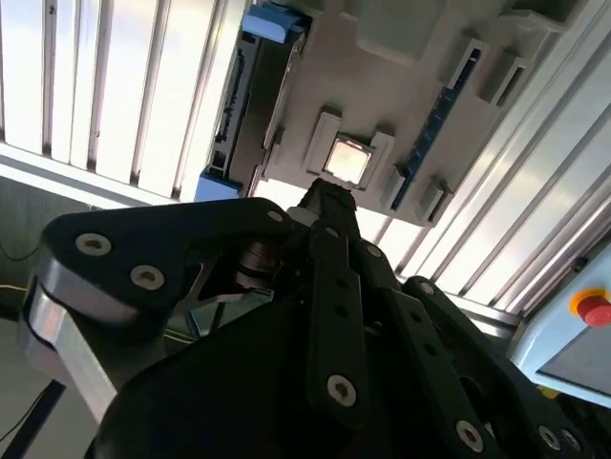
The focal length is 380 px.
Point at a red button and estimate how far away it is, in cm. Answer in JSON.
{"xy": [593, 308], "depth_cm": 35.4}
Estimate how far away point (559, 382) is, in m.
0.43
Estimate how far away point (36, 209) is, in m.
1.35
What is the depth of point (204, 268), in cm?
9.6
